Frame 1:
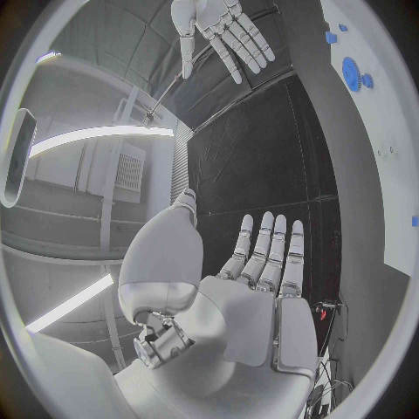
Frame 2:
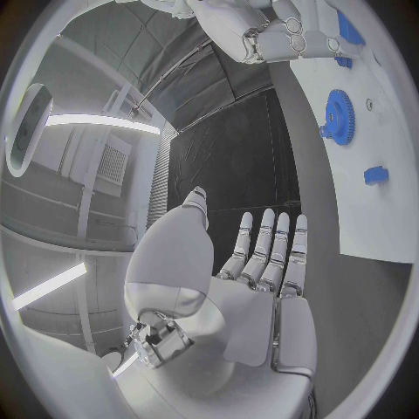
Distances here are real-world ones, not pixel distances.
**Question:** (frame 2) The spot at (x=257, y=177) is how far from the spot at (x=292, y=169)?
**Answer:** roughly 0.218 metres

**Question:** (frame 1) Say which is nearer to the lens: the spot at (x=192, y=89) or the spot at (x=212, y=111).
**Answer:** The spot at (x=192, y=89) is nearer.

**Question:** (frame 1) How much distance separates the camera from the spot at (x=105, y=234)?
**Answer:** 1.284 metres, roughly.

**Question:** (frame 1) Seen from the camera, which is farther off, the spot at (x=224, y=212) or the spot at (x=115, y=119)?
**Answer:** I'd go with the spot at (x=115, y=119).

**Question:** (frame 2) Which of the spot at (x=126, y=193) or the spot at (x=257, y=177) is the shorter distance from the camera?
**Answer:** the spot at (x=257, y=177)

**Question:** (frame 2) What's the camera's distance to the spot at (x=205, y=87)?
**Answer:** I'd say 0.879 metres.

